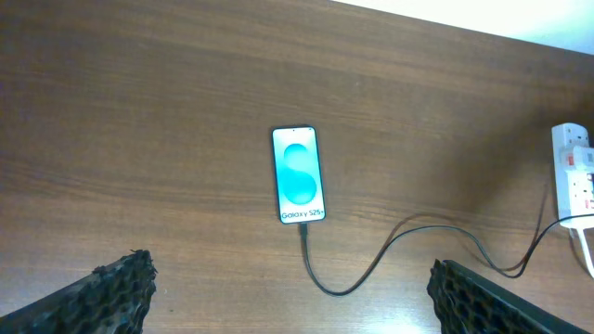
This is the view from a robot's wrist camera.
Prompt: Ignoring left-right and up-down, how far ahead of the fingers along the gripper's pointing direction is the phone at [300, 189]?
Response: 0.358 metres

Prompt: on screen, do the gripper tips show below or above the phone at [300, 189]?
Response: below

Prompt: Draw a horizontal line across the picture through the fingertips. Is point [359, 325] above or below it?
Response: below

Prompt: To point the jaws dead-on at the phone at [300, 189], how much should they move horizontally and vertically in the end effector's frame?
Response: right 0.004 metres and down 0.179 metres

